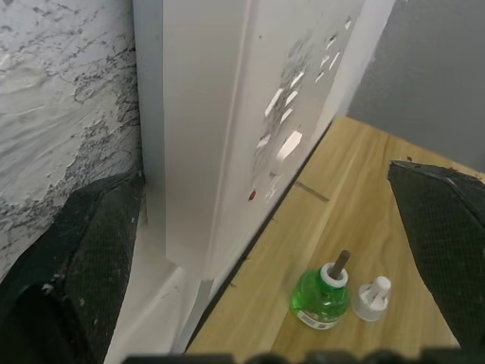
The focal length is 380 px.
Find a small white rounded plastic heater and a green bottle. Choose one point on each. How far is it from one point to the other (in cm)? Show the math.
Small white rounded plastic heater: pixel (368, 304), depth ~ 30.7 cm
Green bottle: pixel (320, 297), depth ~ 29.0 cm
Difference in the image plane ~ 4.6 cm
Depth difference = 30.7 - 29.0 = 1.7 cm
Total distance = sqrt(difference in the image plane**2 + depth difference**2) = sqrt(4.6**2 + 1.7**2) = 4.9 cm
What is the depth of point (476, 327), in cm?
6.7
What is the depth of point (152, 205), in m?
0.110
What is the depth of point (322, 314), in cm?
28.9
